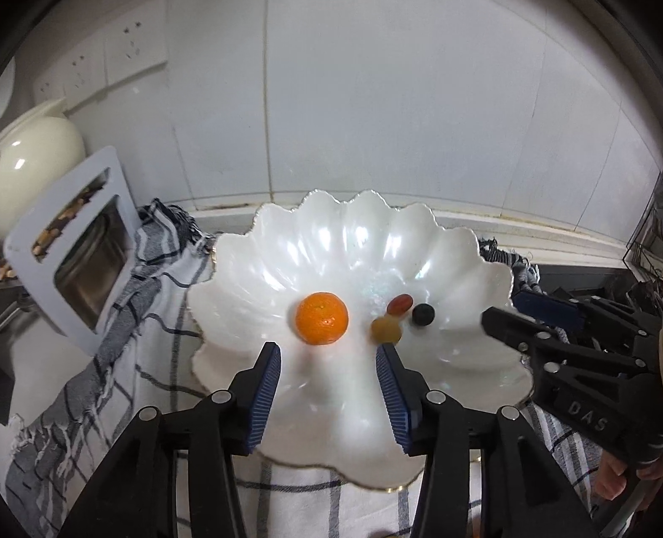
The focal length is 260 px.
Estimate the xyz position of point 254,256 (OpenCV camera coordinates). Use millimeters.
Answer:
(-72, -12, 235)

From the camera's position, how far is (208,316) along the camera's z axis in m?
0.172

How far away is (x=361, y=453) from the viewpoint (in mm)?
128

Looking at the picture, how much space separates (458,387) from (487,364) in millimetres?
33

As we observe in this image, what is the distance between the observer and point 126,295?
0.213 meters

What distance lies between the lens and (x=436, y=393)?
7.5 centimetres

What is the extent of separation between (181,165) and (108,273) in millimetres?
158

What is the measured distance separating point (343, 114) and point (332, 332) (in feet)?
0.718

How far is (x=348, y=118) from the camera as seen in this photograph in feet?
0.799

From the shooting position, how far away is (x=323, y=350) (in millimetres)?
214

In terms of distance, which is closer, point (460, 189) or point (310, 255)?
point (310, 255)

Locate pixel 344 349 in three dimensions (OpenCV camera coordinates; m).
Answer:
(0.012, 0.069, 0.216)

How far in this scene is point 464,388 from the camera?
0.592 feet

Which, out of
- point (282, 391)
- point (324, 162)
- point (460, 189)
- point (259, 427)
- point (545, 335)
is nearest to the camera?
point (259, 427)

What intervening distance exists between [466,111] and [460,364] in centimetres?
27.7

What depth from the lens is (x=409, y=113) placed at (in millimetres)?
240

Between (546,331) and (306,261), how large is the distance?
0.225 meters

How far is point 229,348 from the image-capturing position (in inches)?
6.71

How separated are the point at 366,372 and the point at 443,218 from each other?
9.26 inches

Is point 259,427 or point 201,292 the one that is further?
point 201,292

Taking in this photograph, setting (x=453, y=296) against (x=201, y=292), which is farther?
(x=453, y=296)

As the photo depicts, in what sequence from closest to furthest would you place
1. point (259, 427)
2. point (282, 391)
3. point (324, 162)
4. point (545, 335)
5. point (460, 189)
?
point (259, 427) → point (545, 335) → point (282, 391) → point (324, 162) → point (460, 189)

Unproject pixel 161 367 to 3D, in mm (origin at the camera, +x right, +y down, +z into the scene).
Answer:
(-157, 89, 189)
